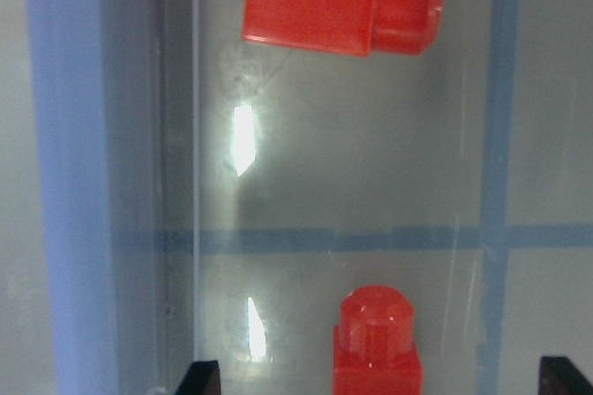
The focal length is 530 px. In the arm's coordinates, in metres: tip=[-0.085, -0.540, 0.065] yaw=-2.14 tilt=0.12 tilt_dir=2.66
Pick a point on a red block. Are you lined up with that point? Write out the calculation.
Red block: pixel (377, 373)
Where the gripper would land: (366, 305)
Offset right in the image ≈ 0.003 m
Offset up in the image ≈ -0.021 m
Image right, in the arm's axes = (cos(yaw), sin(yaw)) = (cos(-2.14), sin(-2.14)) = (-0.539, -0.842)
Image up, in the arm's axes = (-sin(yaw), cos(yaw)) = (0.842, -0.539)
Move = offset right × image right + offset up × image up = 0.003 × (-0.539, -0.842) + (-0.021) × (0.842, -0.539) = (-0.019, 0.009) m
New position = tip + move = (-0.085, -0.540) + (-0.019, 0.009) = (-0.104, -0.531) m
Length of the move = √((-0.019)² + 0.009²) = 0.021 m
Lined up (within 0.02 m)? 0.021 ≥ 0.02, so no
